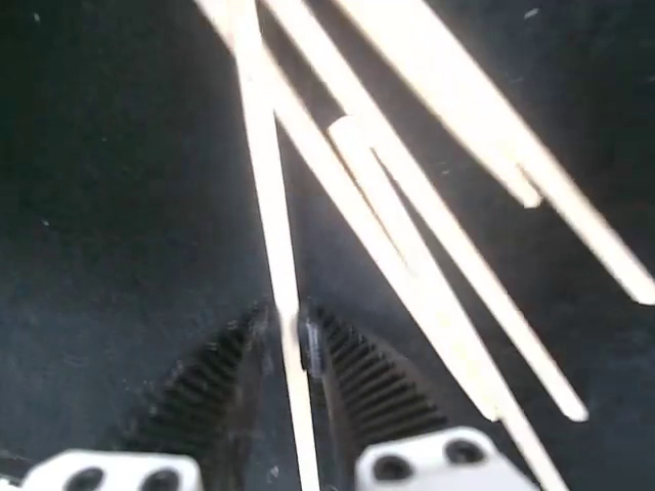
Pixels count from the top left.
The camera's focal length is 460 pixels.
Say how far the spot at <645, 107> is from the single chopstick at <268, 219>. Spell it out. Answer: Nine centimetres.
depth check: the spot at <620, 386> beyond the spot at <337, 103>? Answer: Yes.
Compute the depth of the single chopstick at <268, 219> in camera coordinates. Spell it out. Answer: Twelve centimetres.
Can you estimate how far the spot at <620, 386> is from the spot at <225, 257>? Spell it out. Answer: Thirteen centimetres.
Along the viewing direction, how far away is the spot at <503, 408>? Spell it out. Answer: Fifteen centimetres.
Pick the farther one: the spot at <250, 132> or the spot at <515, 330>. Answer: The spot at <515, 330>.
